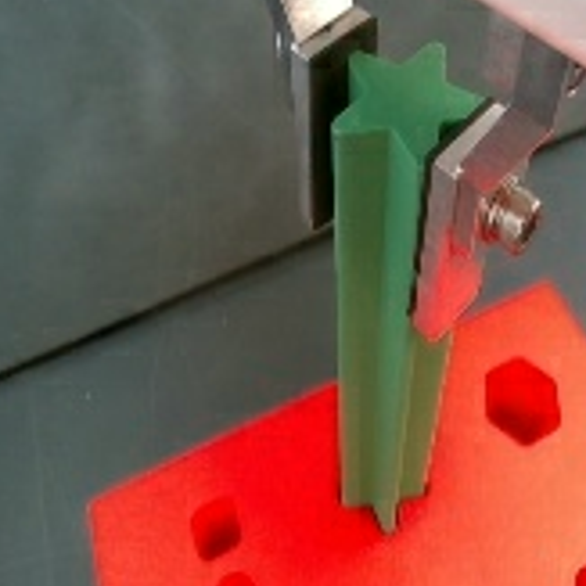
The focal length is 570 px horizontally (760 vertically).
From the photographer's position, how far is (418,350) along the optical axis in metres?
0.164

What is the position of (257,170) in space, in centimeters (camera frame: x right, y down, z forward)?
(-2.1, -5.6, 35.8)

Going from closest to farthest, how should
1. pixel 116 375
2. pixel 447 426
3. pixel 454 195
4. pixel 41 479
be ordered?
pixel 454 195 → pixel 447 426 → pixel 41 479 → pixel 116 375

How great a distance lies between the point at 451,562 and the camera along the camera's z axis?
8.24 inches

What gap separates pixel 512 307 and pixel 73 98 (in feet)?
0.832

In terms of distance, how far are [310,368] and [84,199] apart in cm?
14.9

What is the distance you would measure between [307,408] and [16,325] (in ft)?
0.609

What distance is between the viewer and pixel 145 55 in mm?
341

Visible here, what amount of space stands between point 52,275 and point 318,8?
25.7cm

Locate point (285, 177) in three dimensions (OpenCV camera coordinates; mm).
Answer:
(-4, -54, 362)

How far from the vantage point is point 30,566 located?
0.280 meters

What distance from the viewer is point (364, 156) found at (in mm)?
129

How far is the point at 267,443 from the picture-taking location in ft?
0.804

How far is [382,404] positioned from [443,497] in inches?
2.69

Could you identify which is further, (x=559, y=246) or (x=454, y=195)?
(x=559, y=246)

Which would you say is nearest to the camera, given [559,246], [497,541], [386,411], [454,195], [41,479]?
[454,195]

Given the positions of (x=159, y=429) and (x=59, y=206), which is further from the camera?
(x=59, y=206)

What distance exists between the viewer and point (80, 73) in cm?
33.4

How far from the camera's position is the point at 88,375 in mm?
337

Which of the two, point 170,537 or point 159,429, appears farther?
point 159,429

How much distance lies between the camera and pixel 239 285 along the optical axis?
1.190 ft

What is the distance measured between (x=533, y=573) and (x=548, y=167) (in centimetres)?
26.2

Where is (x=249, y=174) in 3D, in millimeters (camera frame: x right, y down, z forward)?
(-26, -54, 357)
